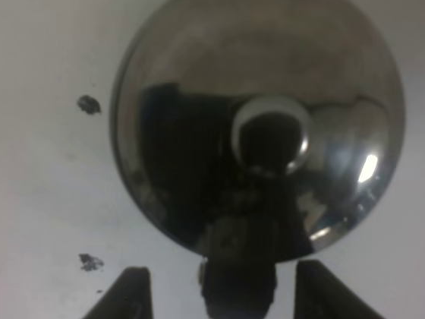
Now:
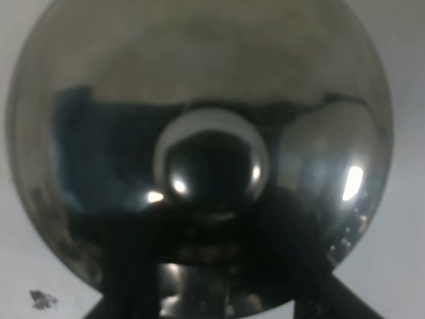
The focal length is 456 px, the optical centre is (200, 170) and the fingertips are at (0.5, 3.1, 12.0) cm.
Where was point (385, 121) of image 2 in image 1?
[398, 121]
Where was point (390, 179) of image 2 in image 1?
[398, 169]
